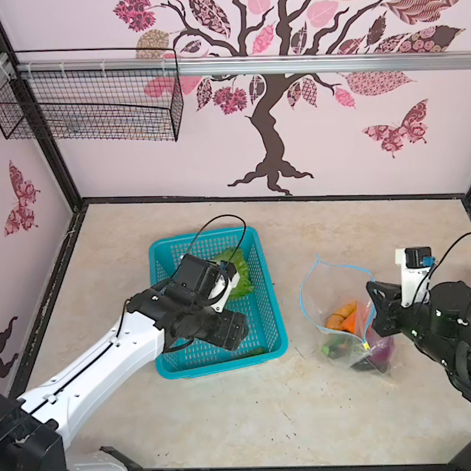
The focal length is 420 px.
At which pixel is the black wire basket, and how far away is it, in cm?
(77, 94), 96.5 cm
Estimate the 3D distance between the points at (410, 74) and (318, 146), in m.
0.290
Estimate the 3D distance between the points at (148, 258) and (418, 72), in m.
0.773
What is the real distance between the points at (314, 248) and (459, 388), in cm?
62.1
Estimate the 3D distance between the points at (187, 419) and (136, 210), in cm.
62.4
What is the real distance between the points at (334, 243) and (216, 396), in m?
0.506
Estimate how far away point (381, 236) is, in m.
1.156
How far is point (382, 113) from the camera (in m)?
1.076
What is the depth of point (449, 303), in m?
0.540
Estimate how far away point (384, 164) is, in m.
1.201
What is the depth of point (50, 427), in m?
0.423
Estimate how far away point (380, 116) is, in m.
1.082
